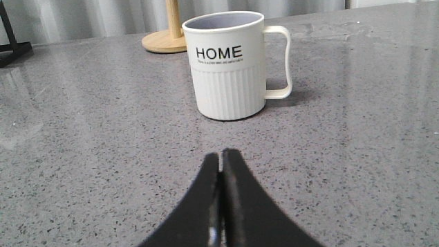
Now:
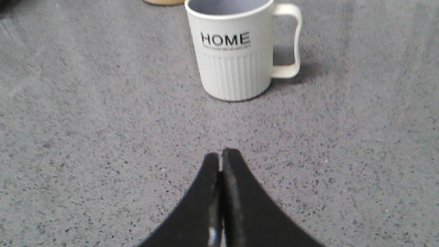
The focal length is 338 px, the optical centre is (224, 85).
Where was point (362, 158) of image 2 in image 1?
[356, 162]
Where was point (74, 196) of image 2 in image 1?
[60, 201]
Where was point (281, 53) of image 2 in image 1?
[274, 82]
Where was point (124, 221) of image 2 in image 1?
[109, 221]
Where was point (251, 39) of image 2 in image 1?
[244, 53]
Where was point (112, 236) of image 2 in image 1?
[95, 234]
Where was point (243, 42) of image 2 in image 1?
[236, 55]
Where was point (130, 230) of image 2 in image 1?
[114, 228]
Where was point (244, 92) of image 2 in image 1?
[238, 110]
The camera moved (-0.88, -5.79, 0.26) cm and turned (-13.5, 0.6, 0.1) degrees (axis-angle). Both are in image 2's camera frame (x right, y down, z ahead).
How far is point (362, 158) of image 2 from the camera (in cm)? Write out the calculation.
In image 1: (356, 162)
Lens distortion: small
Without the rotation = (356, 162) rotated by (13.5, -0.6, -0.1) degrees = (349, 81)
Parallax in y = 81 - 158 = -77 px
Pixels from centre = 81 - 85 = -4 px
Depth = (focal length * move down - pixels from centre * move ahead) / parallax = (338 * (-5.79) - (-4) * 0.26) / (-77) = (-1957.02 - (-1.04)) / (-77) = -1955.98 / (-77) = 25.4 cm
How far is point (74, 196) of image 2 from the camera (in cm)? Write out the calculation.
In image 1: (60, 201)
Lens distortion: small
Without the rotation = (60, 201) rotated by (13.5, -0.6, -0.1) degrees = (64, 118)
Parallax in y = 118 - 196 = -78 px
Pixels from centre = 118 - 85 = 33 px
Depth = (focal length * move down - pixels from centre * move ahead) / parallax = (338 * (-5.79) - 33 * 0.26) / (-78) = (-1957.02 - 8.58) / (-78) = -1965.6 / (-78) = 25.2 cm
